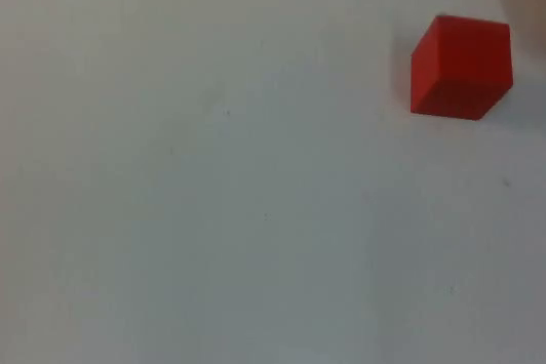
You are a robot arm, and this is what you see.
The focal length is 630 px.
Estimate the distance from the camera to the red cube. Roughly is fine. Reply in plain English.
Relative to the camera, the red cube sits at a depth of 408 millimeters.

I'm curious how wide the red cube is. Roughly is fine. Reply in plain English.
Side to side, the width of the red cube is about 71 millimeters.

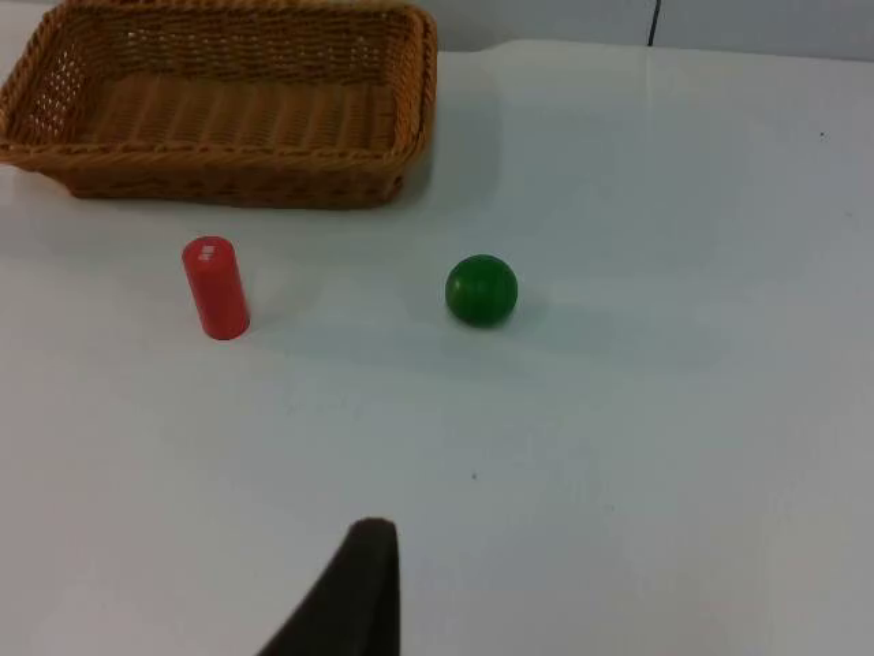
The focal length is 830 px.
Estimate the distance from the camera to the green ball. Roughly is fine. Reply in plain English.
Relative to the camera, the green ball sits at a depth of 492 millimeters.

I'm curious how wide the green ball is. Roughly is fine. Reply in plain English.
Side to side, the width of the green ball is about 44 millimeters.

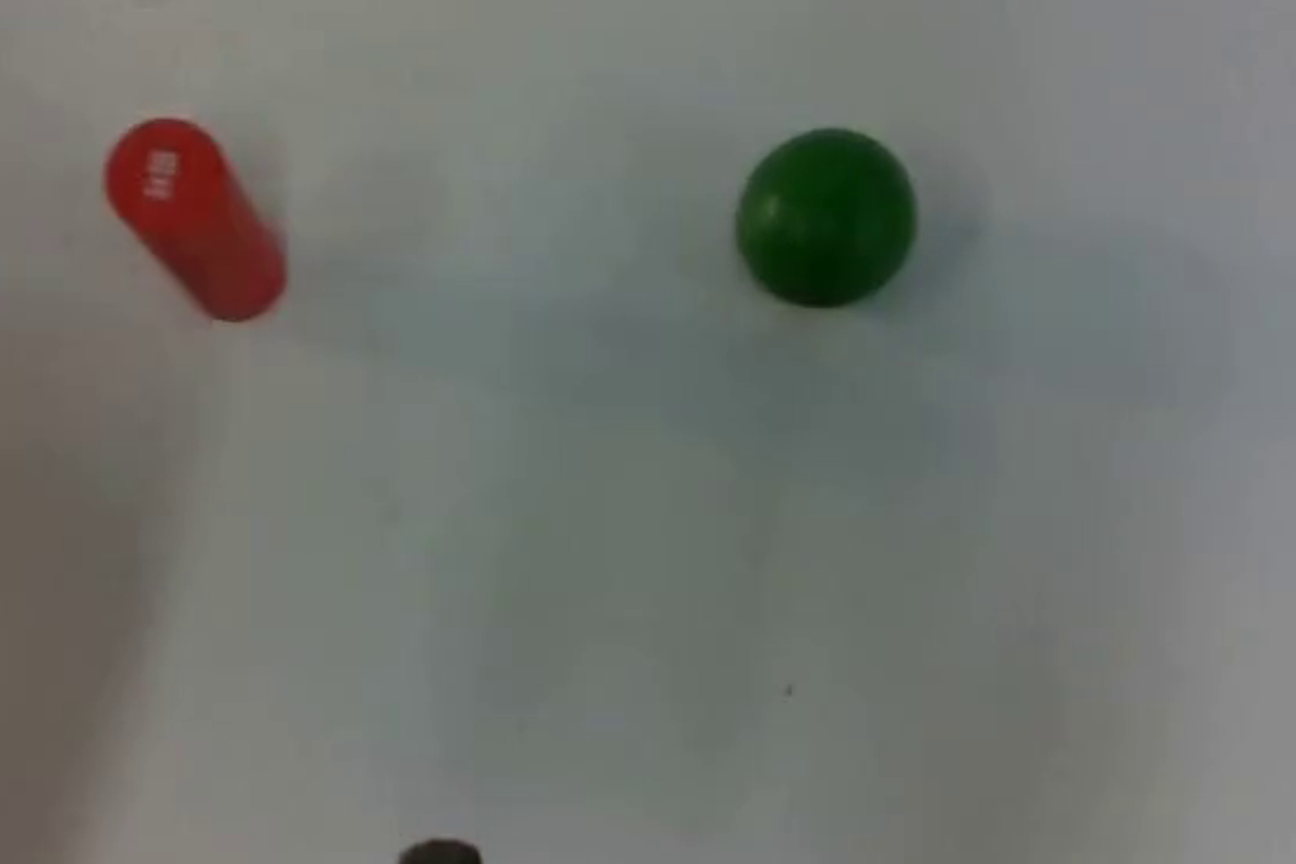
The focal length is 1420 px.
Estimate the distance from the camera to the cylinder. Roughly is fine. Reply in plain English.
Relative to the camera, the cylinder sits at a depth of 335 millimeters.

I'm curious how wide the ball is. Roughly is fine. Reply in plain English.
Side to side, the width of the ball is about 44 millimeters.

